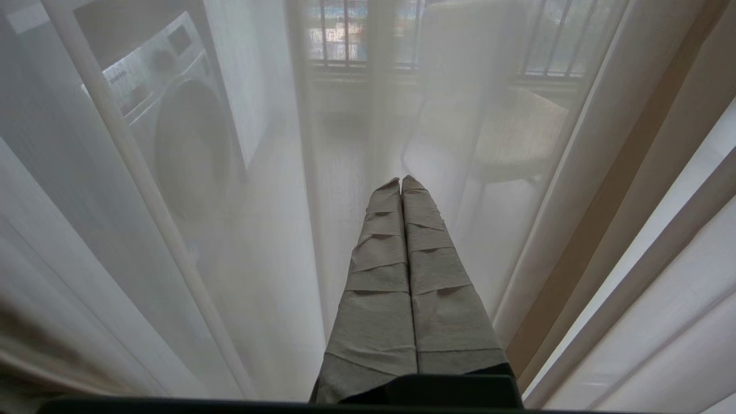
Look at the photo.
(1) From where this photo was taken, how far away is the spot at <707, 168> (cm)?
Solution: ~34.8 centimeters
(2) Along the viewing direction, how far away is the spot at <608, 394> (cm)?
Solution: ~74.8 centimeters
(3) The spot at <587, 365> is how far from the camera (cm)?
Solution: ~65.5 centimeters
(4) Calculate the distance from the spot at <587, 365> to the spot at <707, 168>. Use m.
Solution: ~0.447 meters
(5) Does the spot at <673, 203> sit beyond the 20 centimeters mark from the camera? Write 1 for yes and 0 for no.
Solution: 1
